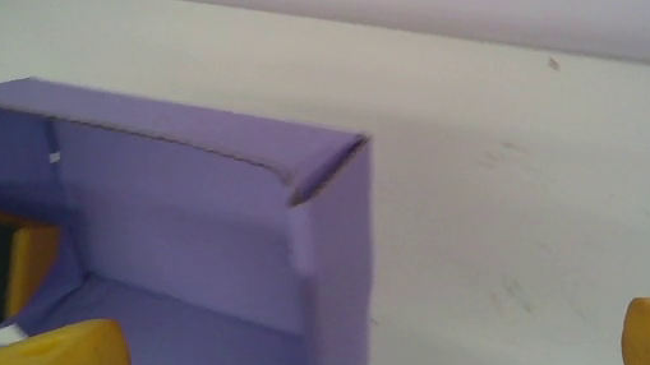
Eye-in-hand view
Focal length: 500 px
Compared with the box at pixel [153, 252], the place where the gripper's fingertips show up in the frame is lower.
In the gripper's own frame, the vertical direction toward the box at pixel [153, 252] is down.
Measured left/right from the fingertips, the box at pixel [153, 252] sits 0.099m left.
